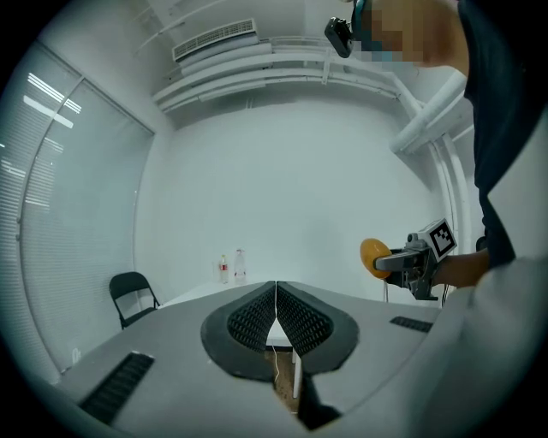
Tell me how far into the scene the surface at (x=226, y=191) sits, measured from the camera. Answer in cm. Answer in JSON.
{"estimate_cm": 119.2}
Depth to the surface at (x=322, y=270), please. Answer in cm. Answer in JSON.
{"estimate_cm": 101.3}
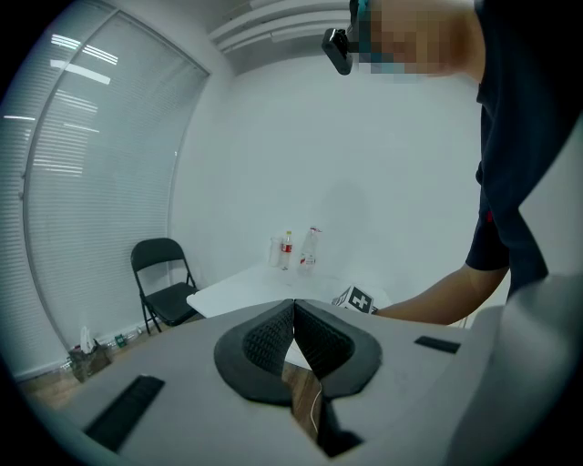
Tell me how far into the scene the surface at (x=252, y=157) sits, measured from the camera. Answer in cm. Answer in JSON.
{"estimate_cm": 90.6}
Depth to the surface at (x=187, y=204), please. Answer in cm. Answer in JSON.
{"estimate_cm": 109.2}
